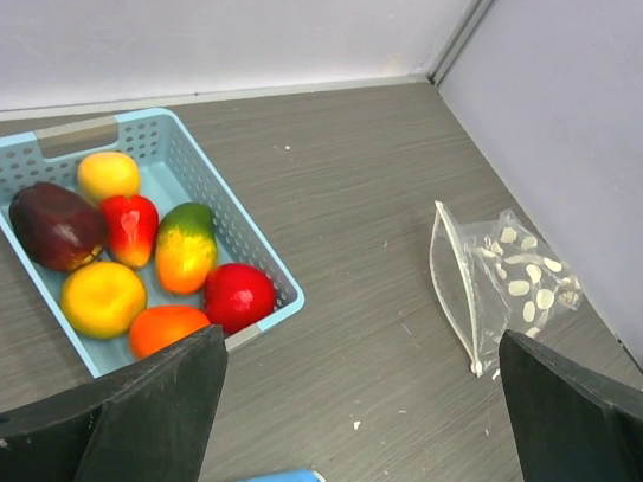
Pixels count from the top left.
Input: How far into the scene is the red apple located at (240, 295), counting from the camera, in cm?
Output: The red apple located at (240, 295) sits about 48.0 centimetres away.
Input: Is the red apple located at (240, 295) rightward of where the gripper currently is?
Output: No
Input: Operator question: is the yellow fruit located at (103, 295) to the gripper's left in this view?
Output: Yes
